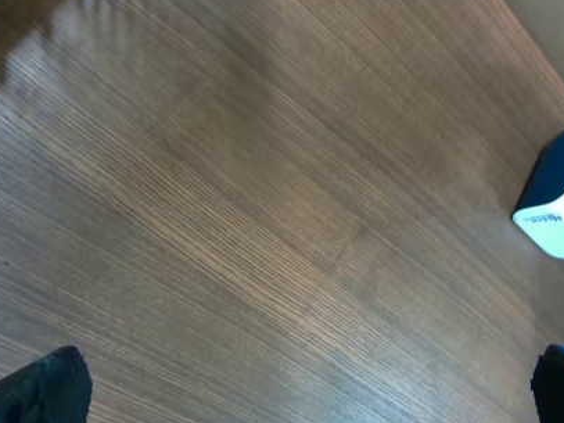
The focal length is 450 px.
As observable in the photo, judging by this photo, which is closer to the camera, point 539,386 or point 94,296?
point 539,386

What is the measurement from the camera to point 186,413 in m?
0.30

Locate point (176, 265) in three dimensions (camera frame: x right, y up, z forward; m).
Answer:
(-0.069, -0.035, 0.301)

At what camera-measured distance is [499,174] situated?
1.381 ft

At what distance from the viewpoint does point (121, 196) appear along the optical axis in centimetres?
29.0

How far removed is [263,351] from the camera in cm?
32.3

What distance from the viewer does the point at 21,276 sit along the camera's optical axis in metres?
0.27

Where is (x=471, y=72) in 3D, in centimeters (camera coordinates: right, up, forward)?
(18.0, 13.1, 41.2)

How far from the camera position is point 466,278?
39.9cm

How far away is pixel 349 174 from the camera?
0.36 metres

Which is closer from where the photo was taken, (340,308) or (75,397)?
(75,397)

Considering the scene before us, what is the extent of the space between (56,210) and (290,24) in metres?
0.21

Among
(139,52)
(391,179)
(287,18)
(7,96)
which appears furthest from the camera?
(391,179)

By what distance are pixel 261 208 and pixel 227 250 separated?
0.125 feet

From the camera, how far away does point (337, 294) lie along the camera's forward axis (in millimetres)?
348

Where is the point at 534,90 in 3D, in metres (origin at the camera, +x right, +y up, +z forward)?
(0.261, 0.125, 0.445)

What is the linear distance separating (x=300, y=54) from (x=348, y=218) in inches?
5.16

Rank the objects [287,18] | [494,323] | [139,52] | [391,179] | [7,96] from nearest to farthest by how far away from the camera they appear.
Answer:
[7,96], [139,52], [287,18], [391,179], [494,323]

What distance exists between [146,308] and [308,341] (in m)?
0.12

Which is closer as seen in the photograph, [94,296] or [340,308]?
[94,296]

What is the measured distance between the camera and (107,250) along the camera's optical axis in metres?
0.29

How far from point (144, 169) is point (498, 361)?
0.36m

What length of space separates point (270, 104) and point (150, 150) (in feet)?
0.30
